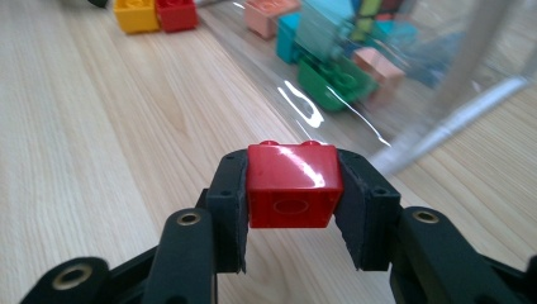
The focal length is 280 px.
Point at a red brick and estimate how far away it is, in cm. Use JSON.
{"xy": [291, 186], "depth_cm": 8.4}
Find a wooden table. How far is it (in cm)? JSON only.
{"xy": [77, 157], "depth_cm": 16.7}
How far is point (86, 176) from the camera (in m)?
0.160
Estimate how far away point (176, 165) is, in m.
0.167
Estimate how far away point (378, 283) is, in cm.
13.3
